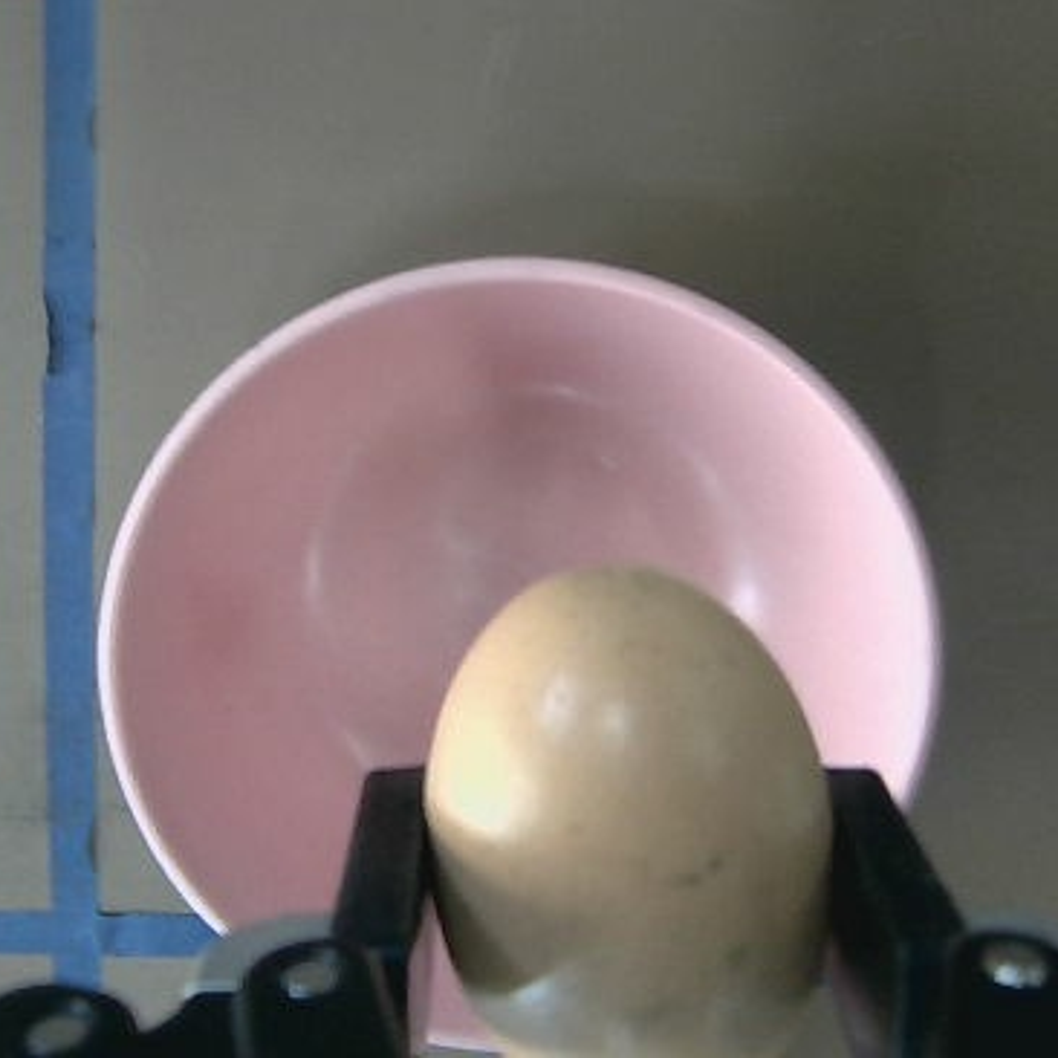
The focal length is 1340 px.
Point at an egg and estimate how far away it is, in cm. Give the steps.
Location: (628, 796)
Opposite edges: (426, 812), (828, 812)
Apparent size = 828 - 426 = 402 px
True size ≈ 3.9 cm
Depth = focal length · true size / apparent size = 1340 · 3.9 / 402 = 13.0 cm
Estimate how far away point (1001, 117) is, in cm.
25.2
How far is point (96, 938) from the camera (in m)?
0.283
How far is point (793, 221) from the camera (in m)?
0.255
